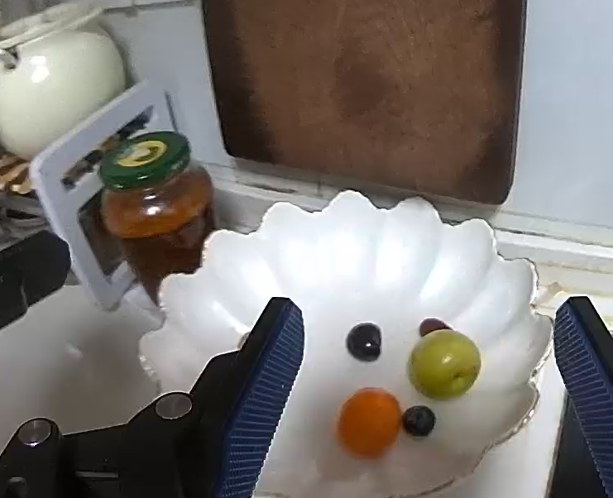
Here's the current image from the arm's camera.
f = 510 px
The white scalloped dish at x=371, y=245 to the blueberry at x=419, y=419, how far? 6.9in
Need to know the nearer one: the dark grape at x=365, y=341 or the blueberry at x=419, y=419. the blueberry
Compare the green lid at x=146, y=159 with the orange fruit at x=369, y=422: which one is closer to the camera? the orange fruit
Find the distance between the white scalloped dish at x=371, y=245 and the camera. 17.6in
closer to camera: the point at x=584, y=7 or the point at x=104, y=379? the point at x=584, y=7
